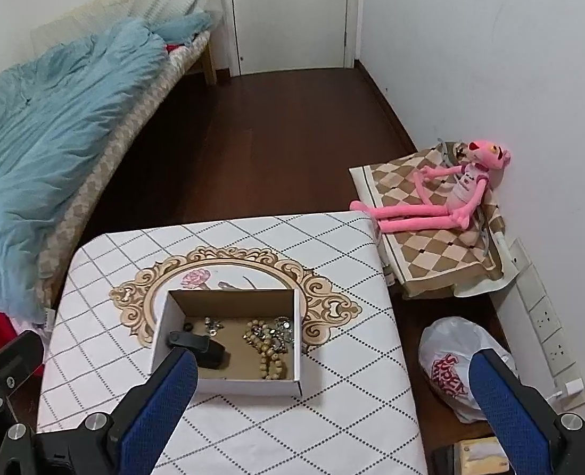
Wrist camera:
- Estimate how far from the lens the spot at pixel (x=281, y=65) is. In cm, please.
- 222.6 cm
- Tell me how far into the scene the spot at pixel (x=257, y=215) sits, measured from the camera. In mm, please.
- 1243 mm
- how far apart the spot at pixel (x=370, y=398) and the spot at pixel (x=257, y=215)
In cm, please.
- 94.9 cm
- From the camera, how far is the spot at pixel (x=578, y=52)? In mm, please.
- 366 mm
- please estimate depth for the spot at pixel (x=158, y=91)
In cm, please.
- 117.4 cm
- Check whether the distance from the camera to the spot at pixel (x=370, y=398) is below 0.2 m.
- No
